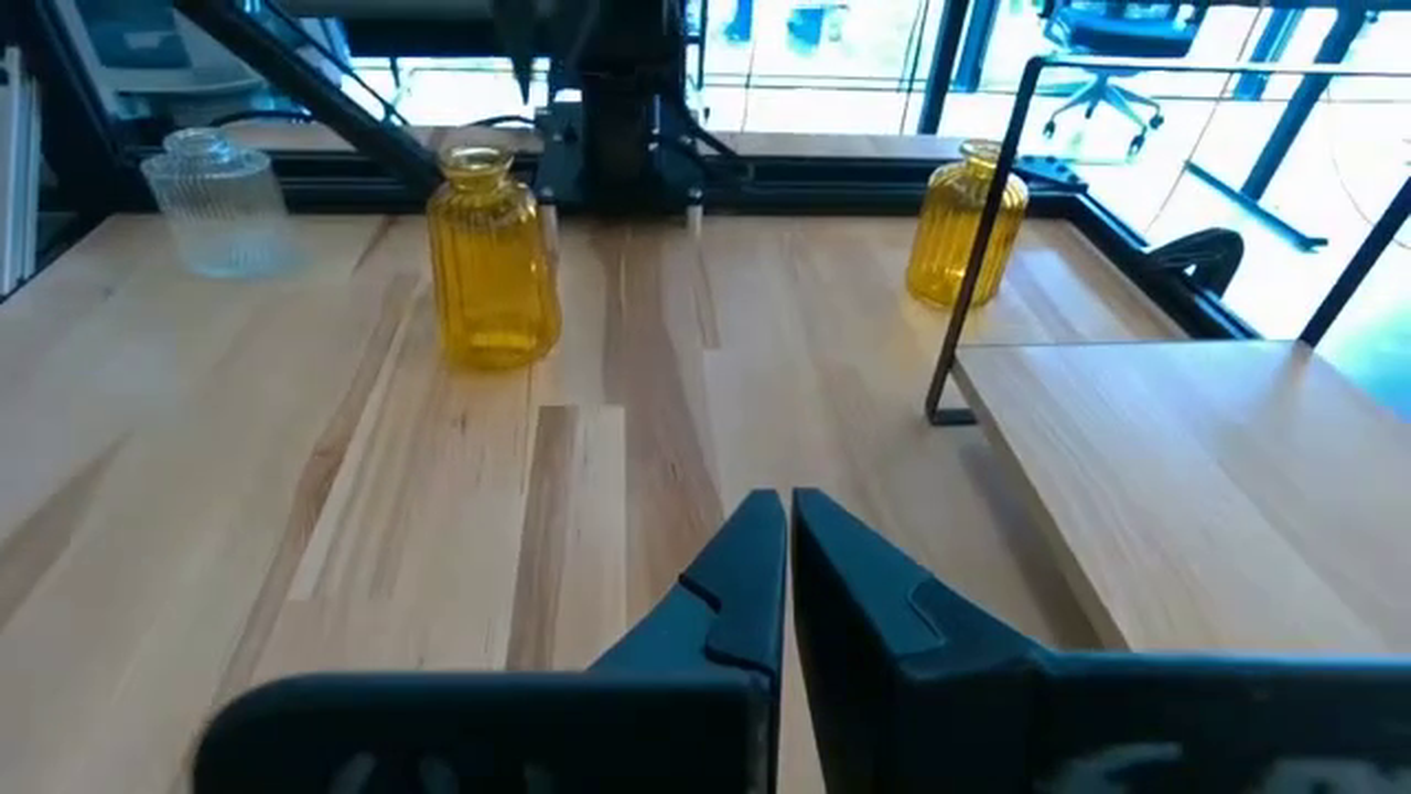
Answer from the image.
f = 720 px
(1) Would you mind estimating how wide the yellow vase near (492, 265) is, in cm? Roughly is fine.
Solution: approx. 6 cm
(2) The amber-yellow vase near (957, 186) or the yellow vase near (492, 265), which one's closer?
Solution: the yellow vase
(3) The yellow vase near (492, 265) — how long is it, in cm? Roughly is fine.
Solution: approx. 11 cm
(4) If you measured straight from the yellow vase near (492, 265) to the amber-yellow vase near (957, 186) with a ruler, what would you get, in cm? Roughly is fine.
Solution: approx. 28 cm
